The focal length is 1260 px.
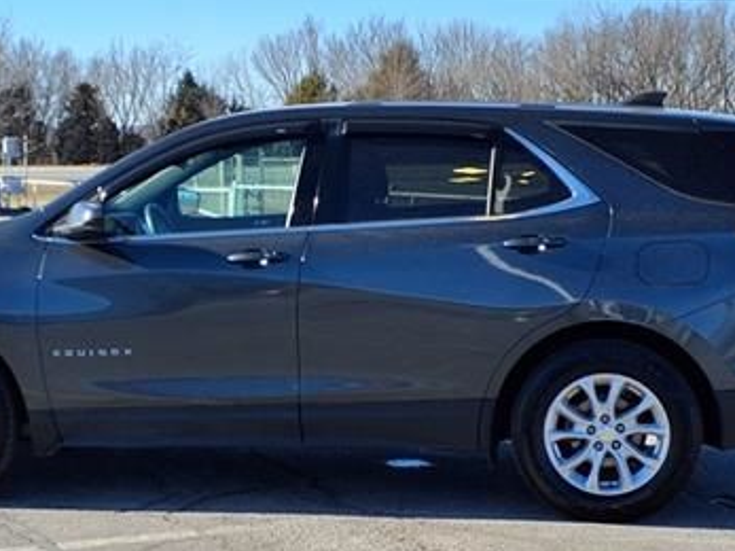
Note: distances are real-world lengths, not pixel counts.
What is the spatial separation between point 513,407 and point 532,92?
54.8m

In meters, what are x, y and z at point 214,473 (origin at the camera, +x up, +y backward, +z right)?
(-1.01, -6.41, -0.78)

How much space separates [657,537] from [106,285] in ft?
8.67

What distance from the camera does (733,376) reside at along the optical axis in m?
5.63

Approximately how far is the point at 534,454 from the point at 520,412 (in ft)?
0.65

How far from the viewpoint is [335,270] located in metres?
5.59

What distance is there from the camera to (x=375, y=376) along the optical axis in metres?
5.62

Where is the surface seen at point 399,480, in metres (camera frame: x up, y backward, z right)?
(-1.03, -6.37, 0.16)

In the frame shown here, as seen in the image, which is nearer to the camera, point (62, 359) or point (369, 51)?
point (62, 359)

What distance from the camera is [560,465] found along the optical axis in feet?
18.4

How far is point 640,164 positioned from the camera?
18.8 feet

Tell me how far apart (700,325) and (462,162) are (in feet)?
4.12

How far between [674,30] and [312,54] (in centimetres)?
1777

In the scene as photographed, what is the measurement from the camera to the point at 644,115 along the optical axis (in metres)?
5.83

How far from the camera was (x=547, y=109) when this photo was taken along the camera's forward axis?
5872mm

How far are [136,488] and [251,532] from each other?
935 millimetres

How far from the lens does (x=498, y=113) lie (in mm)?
5821

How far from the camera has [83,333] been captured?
18.3 feet

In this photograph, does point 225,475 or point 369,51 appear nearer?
point 225,475

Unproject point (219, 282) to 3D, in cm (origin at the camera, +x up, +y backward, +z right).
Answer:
(-3, -558, -66)
